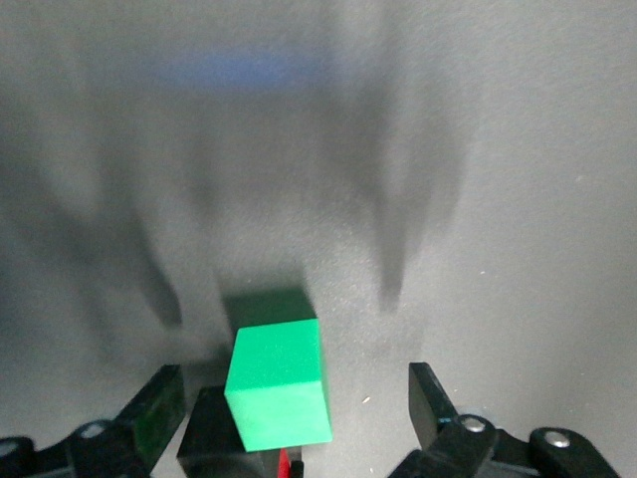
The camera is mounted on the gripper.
Could you check which is nearer to the camera, point (291, 134) or point (617, 292)? Reply in plain English. Answer: Going with point (291, 134).
Point (61, 458) is it farther from camera than point (190, 204)? Reply YES or NO. Answer: NO
Point (45, 57) and point (229, 135): distance? Give it in inches. Reply in plain English. Answer: Around 2.1in, point to point.
So how far away from us is point (69, 145) in this picture? Give it in inches. Reply in plain English. Answer: Depth: 4.8in.
From the camera, how far is point (229, 135)? Give it in inches. Reply in plain English. Answer: Maybe 4.8in.
How far apart, point to point, are point (190, 204) and point (61, 458)? Give it in inches. Reply in plain English. Answer: That's roughly 3.2in.
distance camera point (45, 57)
Give it in inches. Reply in plain English. Answer: The camera is 4.2in from point (45, 57).
